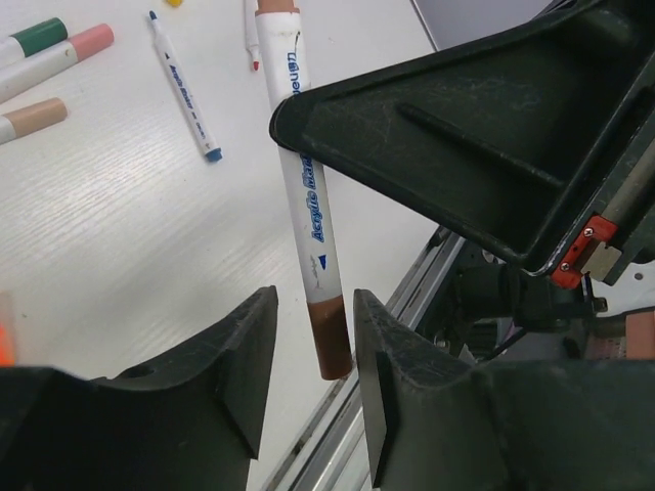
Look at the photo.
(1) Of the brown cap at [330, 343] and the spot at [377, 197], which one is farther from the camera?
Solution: The spot at [377, 197]
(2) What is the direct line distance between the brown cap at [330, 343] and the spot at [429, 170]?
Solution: 6.3 cm
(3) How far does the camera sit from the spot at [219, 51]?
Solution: 31.9 cm
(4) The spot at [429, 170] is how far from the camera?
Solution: 11.3 cm
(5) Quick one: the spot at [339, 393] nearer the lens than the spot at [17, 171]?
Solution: No
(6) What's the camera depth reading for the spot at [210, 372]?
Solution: 7.3 cm
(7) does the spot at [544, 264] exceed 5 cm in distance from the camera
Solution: Yes
